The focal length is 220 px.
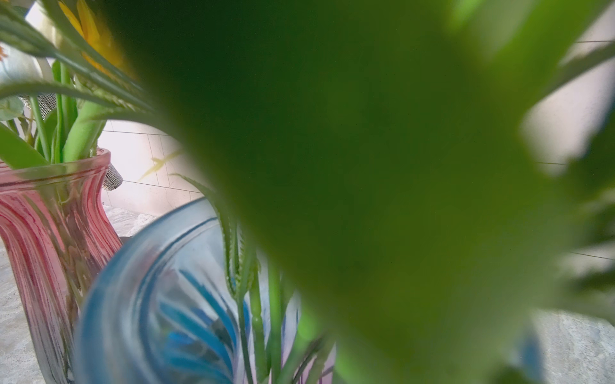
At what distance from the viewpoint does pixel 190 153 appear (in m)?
0.118

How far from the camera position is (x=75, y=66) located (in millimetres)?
108

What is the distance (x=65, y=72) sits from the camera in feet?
0.415
